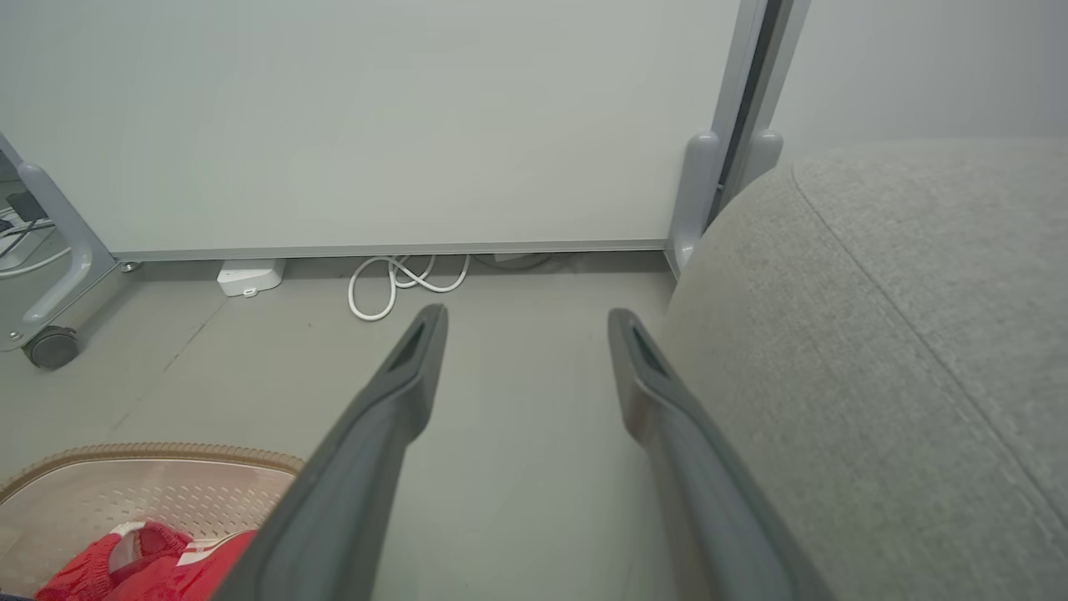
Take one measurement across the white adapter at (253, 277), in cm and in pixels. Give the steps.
Physical span: about 10.3 cm
Endpoints: (217, 277), (282, 277)
Apparent span = 282 - 217 = 65 px
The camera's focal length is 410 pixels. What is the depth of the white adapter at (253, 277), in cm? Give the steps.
Depth = focal length * physical span / apparent span = 410 * 10.3 / 65 = 65.0 cm
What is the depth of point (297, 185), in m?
0.57
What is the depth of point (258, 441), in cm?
48.6
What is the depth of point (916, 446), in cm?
12.1
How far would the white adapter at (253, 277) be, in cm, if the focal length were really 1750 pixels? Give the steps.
Depth = focal length * physical span / apparent span = 1750 * 10.3 / 65 = 277.3 cm
